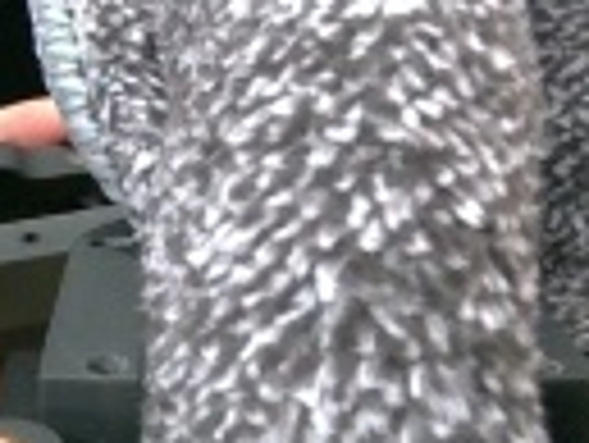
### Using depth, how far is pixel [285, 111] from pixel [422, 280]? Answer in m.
It's about 0.016 meters.

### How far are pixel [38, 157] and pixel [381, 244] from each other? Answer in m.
I get 0.137 meters.

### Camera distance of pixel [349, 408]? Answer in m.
Estimated at 0.063 meters.

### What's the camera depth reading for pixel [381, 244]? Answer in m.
Somewhere near 0.067 meters.

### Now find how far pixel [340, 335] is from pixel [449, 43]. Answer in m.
My estimate is 0.024 meters.

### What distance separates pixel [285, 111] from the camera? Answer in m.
That's 0.073 meters.

